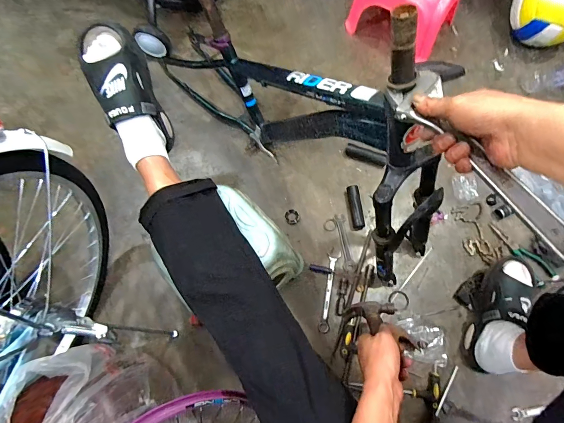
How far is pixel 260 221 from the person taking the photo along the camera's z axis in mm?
671

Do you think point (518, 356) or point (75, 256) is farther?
point (75, 256)

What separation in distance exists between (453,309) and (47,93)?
1.32 meters

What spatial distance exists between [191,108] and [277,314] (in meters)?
0.75

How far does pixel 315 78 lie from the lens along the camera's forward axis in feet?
1.91

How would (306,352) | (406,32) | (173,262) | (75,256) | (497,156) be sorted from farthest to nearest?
(75,256)
(173,262)
(306,352)
(406,32)
(497,156)

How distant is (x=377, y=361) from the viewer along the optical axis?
0.46 meters

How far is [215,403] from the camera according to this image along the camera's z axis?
56.7 cm

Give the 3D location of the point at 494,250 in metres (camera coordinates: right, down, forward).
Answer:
(0.548, 0.101, 0.828)

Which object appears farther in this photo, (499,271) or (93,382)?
(499,271)

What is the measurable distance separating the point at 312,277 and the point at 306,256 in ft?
0.20

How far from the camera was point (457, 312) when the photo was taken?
0.79 meters

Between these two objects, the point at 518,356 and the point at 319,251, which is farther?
the point at 319,251

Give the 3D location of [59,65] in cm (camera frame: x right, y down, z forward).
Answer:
(-68.9, -45.3, 107.3)

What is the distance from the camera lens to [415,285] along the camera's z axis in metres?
0.83

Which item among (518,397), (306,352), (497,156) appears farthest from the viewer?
(518,397)

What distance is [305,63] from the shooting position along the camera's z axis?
1.02m

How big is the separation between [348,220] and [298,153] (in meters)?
0.24

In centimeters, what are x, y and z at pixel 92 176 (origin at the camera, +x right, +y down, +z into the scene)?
(-55.2, -9.9, 99.0)

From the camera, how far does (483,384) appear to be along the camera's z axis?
737 millimetres

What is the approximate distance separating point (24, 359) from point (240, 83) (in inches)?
27.42

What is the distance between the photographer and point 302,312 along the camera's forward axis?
0.80 meters

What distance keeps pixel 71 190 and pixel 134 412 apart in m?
0.42
